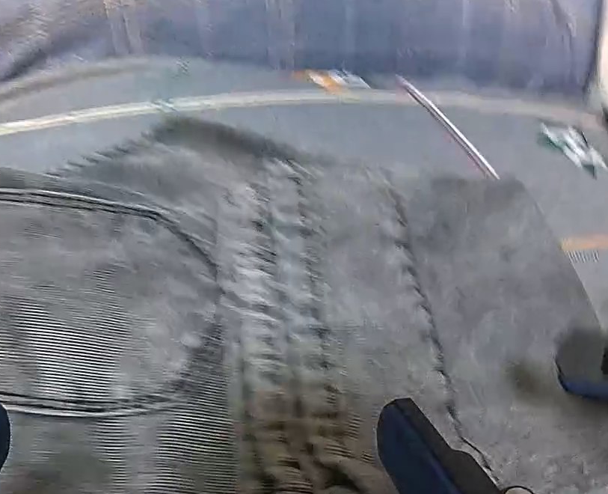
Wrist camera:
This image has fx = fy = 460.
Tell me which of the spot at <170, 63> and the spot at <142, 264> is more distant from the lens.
the spot at <170, 63>
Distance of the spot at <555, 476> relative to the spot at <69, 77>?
0.472 m
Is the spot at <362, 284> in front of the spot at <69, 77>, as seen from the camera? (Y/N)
Y
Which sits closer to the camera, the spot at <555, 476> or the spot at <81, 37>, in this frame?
the spot at <555, 476>
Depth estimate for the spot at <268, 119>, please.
0.342 m
